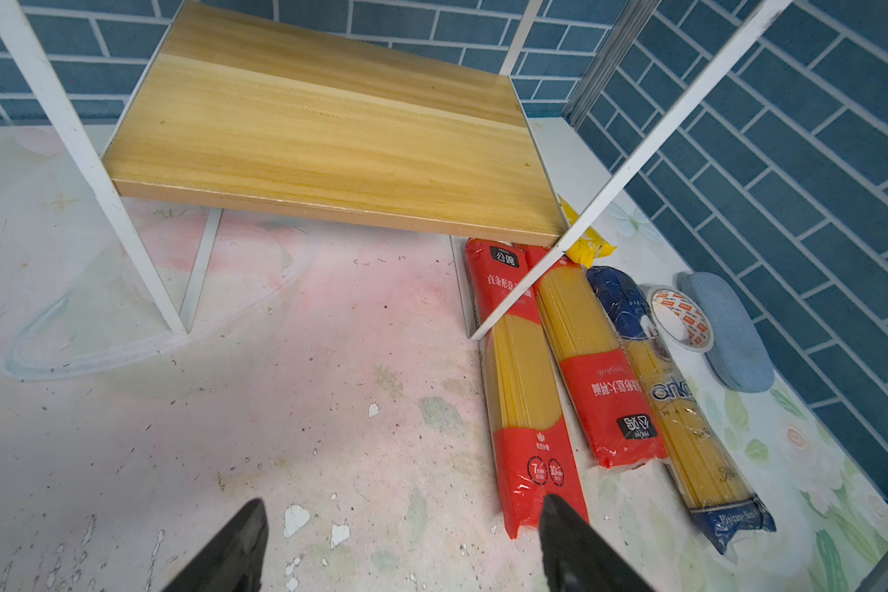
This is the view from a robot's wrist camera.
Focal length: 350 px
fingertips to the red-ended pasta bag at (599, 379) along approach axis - 22.3 cm
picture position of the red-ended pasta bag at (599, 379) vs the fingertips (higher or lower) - higher
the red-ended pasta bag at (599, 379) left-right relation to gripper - right
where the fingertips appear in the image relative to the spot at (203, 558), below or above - above
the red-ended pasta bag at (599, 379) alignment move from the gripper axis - right 20.1 cm, then down 13.9 cm
